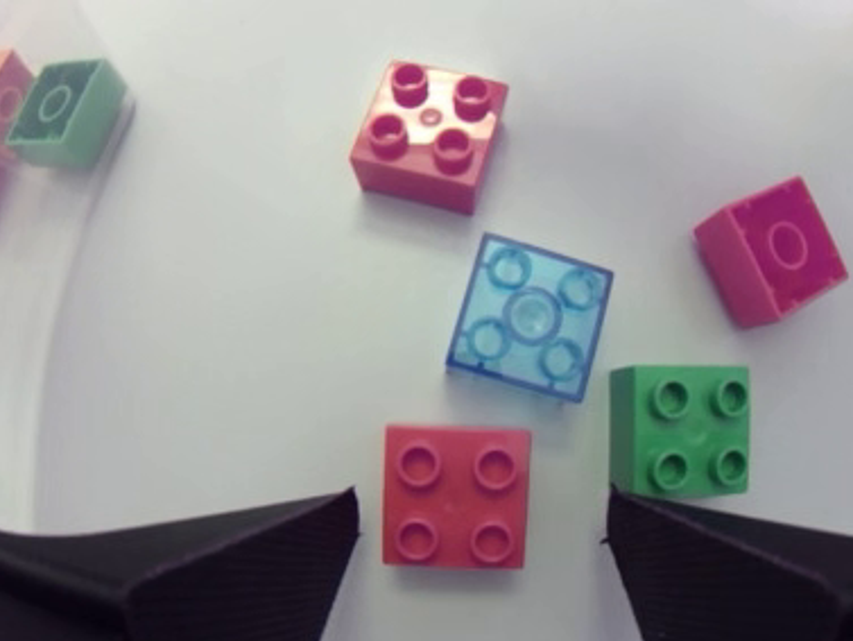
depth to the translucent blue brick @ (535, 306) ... 0.112 m
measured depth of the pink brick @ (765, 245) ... 0.115 m
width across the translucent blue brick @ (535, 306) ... 0.031 m
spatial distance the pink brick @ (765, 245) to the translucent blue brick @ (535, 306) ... 0.064 m
